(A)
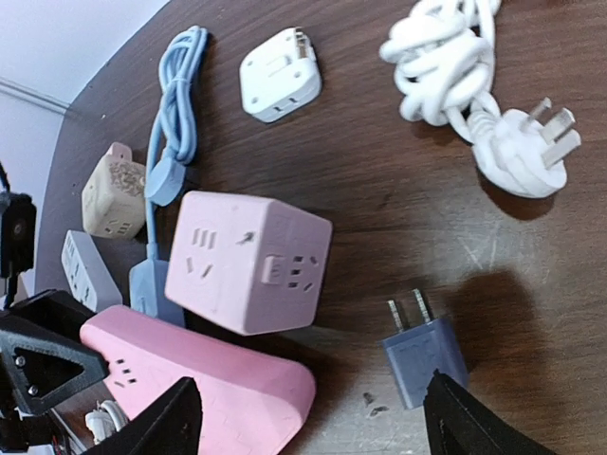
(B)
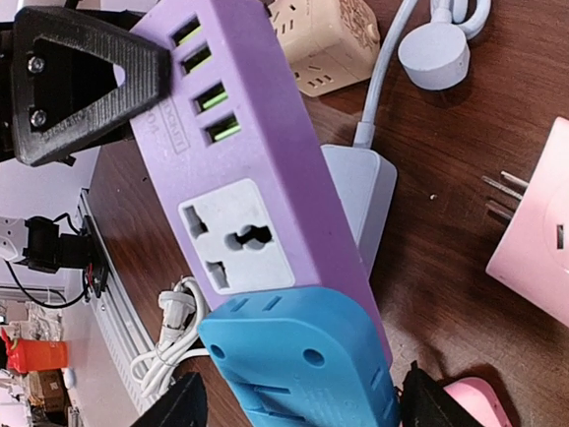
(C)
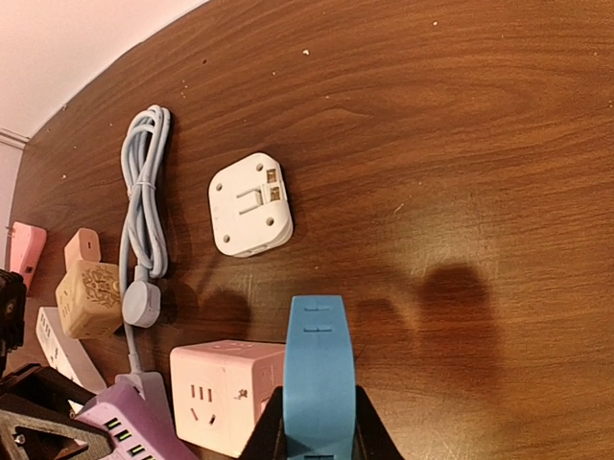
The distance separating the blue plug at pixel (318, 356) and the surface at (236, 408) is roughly 9.9 cm.
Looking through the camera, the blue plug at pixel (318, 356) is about 7.5 cm away.
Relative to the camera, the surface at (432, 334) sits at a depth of 16.9 cm.
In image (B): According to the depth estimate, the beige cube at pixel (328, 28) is 15.8 cm from the camera.
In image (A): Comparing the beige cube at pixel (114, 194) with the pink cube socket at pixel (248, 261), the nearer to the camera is the pink cube socket.
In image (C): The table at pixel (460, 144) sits 18.1 cm from the camera.
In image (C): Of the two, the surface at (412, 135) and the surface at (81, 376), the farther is the surface at (81, 376).
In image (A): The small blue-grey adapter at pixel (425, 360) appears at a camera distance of 11.5 cm.
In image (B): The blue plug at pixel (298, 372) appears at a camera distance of 8.1 cm.
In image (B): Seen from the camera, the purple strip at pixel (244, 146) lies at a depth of 8.6 cm.
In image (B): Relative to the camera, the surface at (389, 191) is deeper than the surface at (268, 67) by 8.5 cm.
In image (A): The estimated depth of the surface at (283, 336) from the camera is 18.4 cm.
